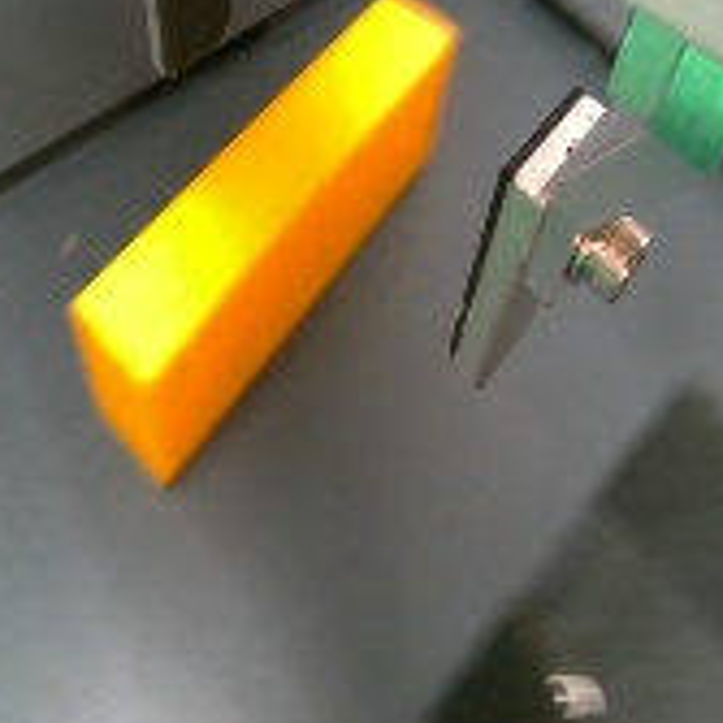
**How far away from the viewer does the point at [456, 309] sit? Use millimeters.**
255

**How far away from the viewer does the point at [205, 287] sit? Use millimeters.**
185

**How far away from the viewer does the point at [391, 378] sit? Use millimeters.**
240

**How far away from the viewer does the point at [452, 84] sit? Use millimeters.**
309

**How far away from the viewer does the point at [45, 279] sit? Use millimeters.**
238

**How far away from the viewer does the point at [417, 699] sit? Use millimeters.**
197

